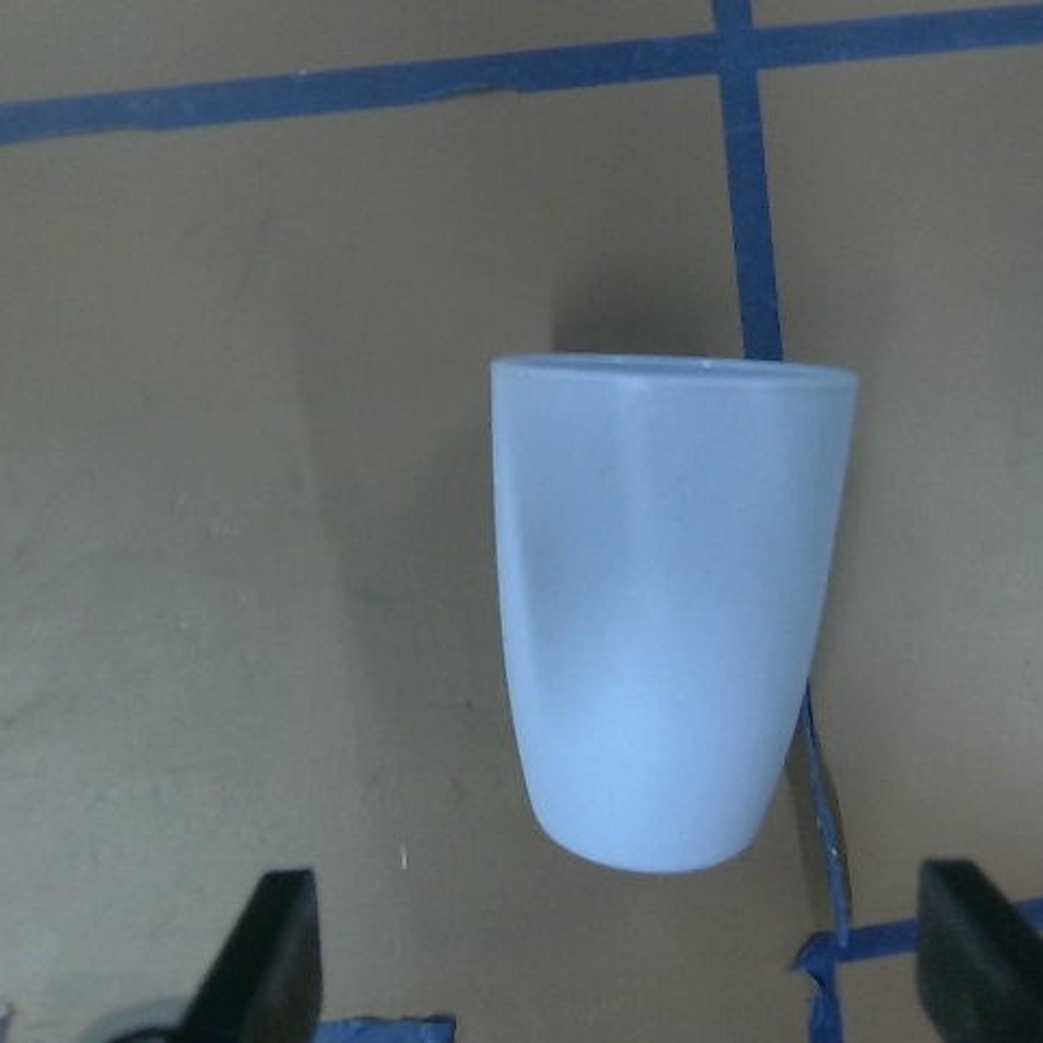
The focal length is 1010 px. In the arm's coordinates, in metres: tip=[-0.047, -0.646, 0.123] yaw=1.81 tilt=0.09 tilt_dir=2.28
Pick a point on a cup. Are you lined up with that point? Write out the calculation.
Cup: at (670, 487)
Where the gripper would land: (576, 787)
Error right in the image ~ 0.017 m
Error up in the image ~ 0.062 m
Image right, in the arm's axes = (cos(yaw), sin(yaw)) = (cos(1.81), sin(1.81)) = (-0.237, 0.972)
Image up, in the arm's axes = (-sin(yaw), cos(yaw)) = (-0.972, -0.237)
Move = error right * image right + error up * image up = 0.017 * (-0.237, 0.972) + 0.062 * (-0.972, -0.237) = (-0.064, 0.002) m
New position = tip + move = (-0.047, -0.646) + (-0.064, 0.002) = (-0.111, -0.644) m
Distance to move = sqrt((-0.064)**2 + 0.002**2) = 0.064 m
Lined up (within 0.02 m)? 0.064 >= 0.02, so no
